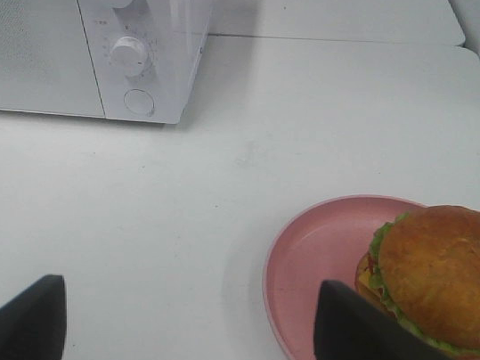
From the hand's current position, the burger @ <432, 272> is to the right.
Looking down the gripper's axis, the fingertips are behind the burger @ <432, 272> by 0.15 m.
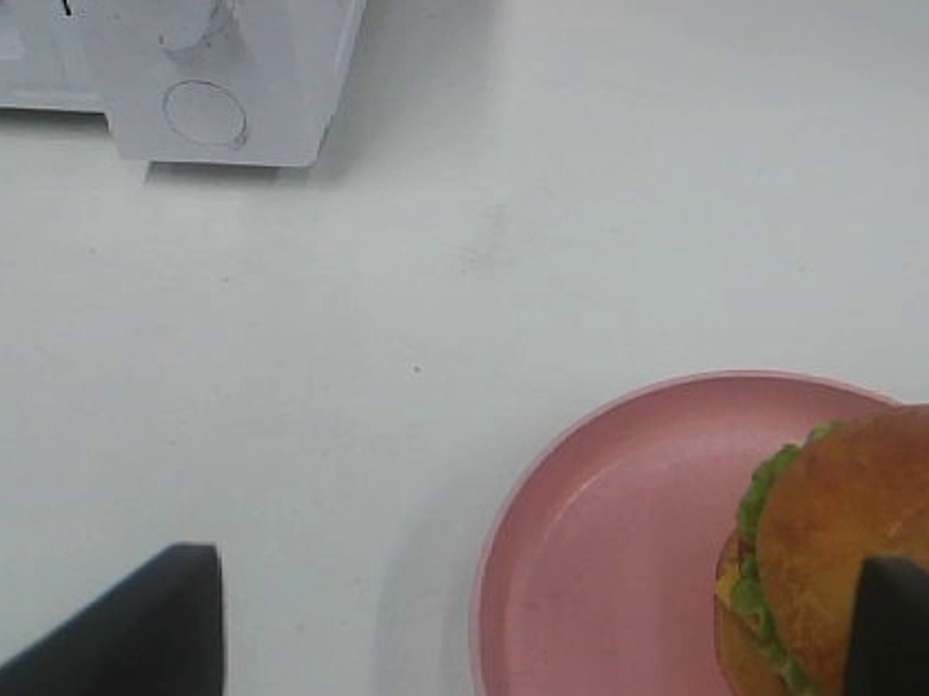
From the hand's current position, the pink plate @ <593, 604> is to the right.
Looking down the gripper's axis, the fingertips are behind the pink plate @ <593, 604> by 0.23 m.
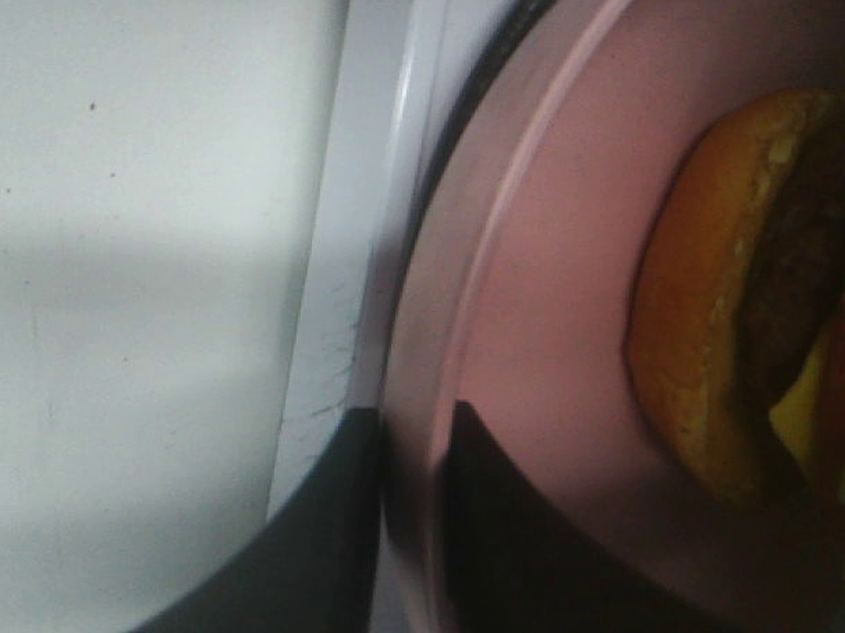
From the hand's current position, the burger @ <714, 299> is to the right.
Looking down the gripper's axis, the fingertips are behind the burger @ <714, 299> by 0.05 m.
